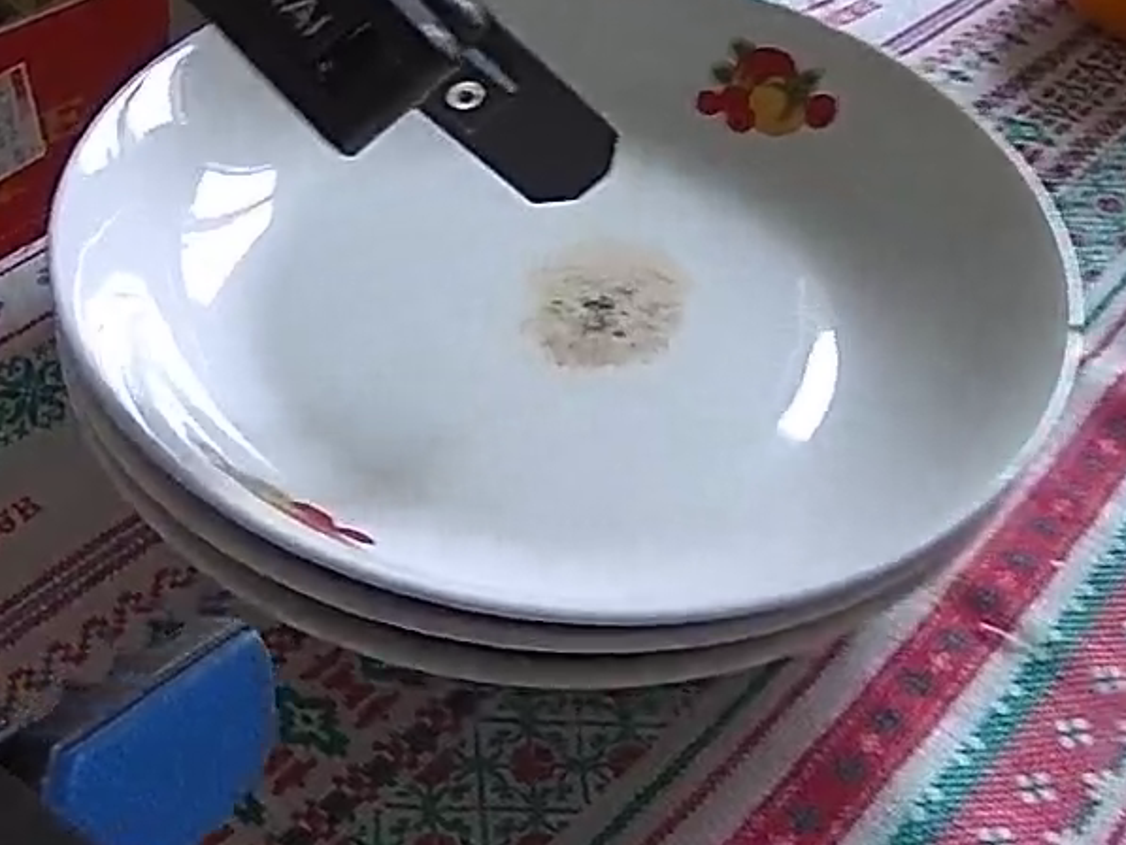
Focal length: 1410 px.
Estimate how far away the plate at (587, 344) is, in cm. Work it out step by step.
Actual size ~ 17.5 cm
Edges: (51, 230), (1077, 351)
Size in pixels = sqrt((1077 - 51)**2 + (351 - 230)**2) = 1033 px
Depth = focal length * actual size / size in pixels = 1410 * 17.5 / 1033 = 23.9 cm
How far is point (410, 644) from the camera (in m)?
0.184
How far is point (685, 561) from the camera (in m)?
0.223
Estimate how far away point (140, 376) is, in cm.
21.3
